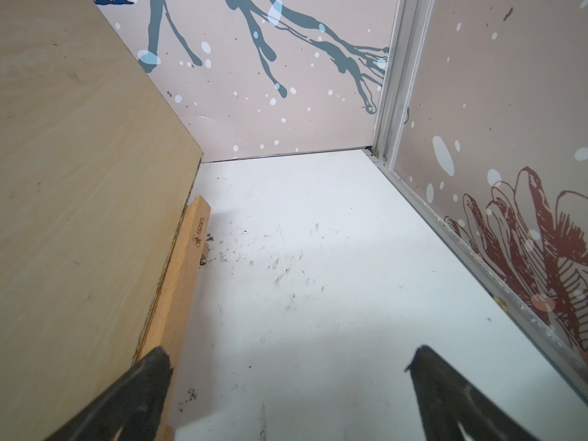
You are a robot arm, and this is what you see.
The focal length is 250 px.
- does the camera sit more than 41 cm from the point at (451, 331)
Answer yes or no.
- no
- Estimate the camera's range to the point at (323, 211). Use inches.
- 12.9 in
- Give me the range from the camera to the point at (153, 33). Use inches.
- 14.1 in
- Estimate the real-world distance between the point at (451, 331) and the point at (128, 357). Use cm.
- 23.7 cm
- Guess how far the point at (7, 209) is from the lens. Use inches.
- 4.5 in
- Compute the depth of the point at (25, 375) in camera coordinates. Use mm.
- 99 mm
